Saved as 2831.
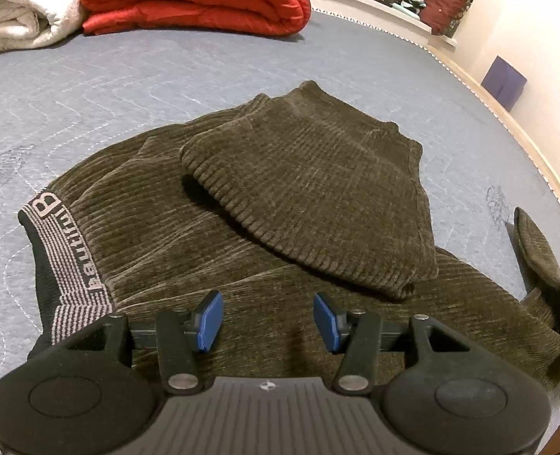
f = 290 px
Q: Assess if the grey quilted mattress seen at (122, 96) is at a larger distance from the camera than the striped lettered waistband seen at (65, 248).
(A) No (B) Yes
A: B
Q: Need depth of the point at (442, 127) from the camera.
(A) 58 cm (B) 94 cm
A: A
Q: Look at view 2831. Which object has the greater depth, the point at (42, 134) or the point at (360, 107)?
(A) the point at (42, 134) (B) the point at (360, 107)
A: B
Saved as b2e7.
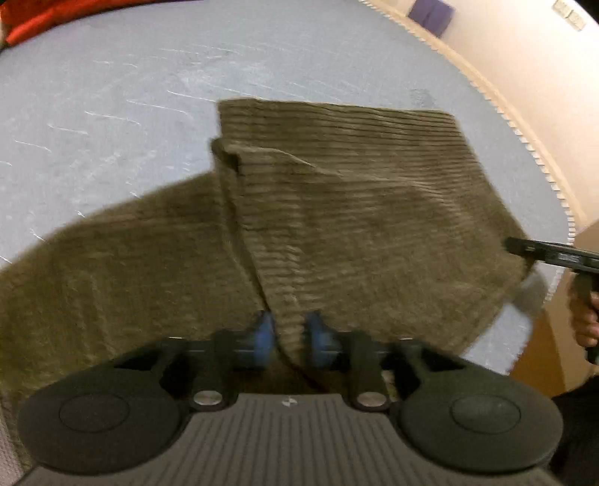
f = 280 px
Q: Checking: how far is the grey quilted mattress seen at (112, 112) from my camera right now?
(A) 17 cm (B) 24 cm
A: B
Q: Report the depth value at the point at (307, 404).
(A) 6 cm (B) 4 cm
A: A
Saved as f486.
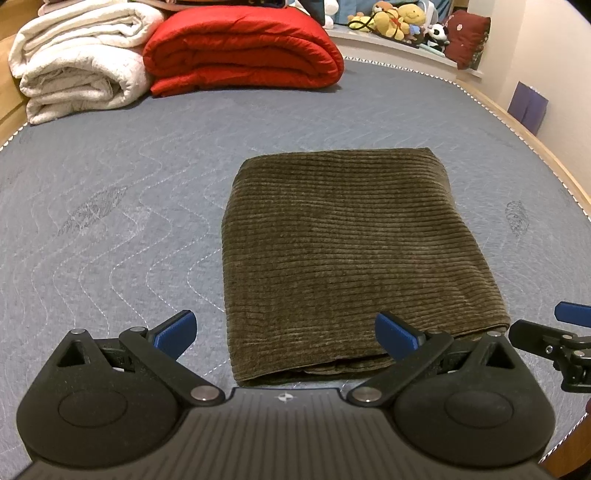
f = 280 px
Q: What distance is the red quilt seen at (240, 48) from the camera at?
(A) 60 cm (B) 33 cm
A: A
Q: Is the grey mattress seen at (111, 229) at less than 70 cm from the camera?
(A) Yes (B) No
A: A
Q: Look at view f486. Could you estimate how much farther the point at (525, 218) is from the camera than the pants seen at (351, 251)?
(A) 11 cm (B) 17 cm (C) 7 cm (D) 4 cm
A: B
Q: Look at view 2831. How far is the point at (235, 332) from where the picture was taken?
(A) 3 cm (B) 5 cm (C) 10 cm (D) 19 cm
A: D
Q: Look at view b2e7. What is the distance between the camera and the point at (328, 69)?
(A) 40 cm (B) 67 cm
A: A
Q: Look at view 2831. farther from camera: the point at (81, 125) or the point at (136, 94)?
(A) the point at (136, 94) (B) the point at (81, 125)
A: A
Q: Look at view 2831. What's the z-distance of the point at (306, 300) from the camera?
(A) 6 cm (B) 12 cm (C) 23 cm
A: C
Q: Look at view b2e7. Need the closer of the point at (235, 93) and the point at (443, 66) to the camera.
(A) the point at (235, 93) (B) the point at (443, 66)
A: A
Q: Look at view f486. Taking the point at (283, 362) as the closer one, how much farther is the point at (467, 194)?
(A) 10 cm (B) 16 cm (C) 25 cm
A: C
